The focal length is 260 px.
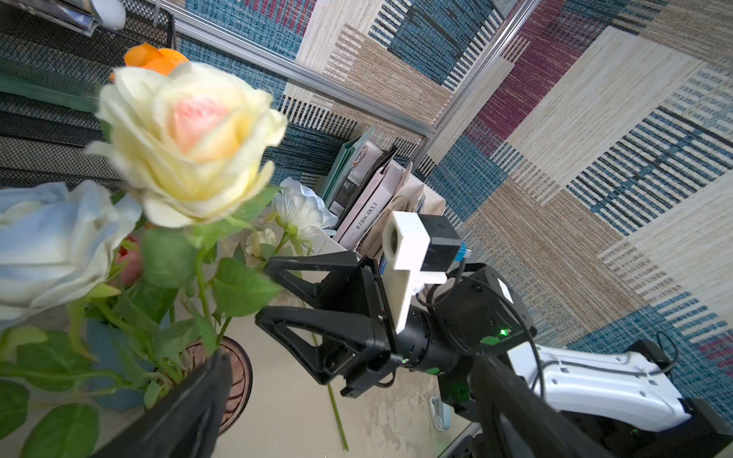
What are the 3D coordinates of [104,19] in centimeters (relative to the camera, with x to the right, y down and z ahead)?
(-30.4, -23.1, 31.0)

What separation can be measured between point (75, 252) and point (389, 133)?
828 millimetres

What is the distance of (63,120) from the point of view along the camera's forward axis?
467 mm

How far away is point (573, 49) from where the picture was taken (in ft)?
2.13

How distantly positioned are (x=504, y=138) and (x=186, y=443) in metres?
0.91

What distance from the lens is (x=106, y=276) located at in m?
0.14

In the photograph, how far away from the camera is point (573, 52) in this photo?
0.65 meters

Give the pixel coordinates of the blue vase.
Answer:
[119,397]

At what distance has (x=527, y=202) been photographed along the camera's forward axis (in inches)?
28.33

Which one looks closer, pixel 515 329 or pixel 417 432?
pixel 515 329

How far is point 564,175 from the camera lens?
65.6cm

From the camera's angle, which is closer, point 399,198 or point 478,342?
point 478,342

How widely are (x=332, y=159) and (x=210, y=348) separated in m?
0.68

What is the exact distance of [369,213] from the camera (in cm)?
69.6

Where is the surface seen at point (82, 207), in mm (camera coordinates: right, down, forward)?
(-135, -7, 127)

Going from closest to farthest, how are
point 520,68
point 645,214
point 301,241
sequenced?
point 301,241 < point 645,214 < point 520,68

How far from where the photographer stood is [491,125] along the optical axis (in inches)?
31.35

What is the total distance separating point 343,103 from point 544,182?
0.58 meters
